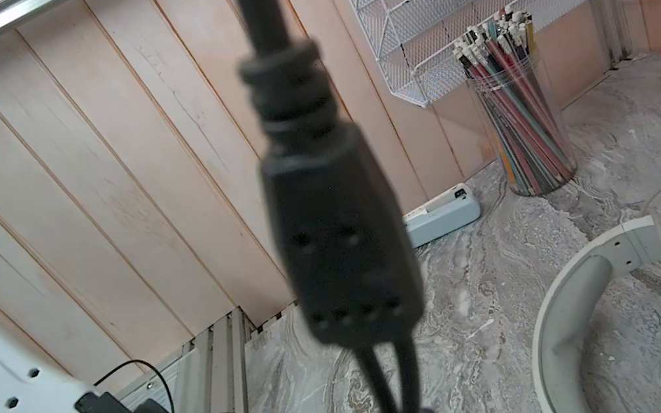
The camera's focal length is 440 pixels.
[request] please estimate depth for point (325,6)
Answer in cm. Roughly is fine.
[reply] around 59 centimeters
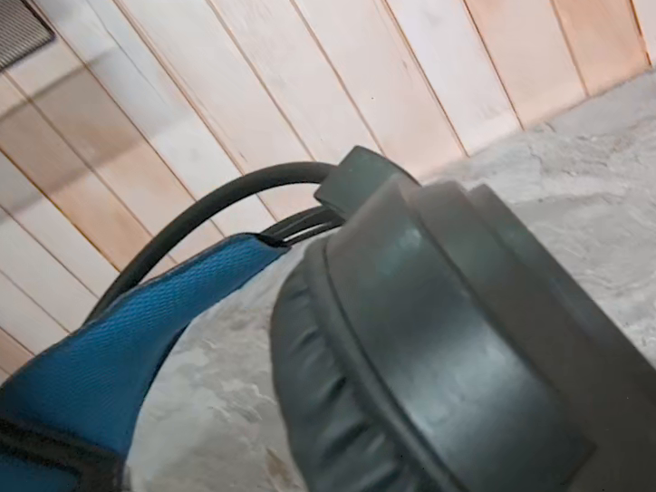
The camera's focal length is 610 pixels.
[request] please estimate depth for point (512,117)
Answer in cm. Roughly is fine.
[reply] around 59 centimeters
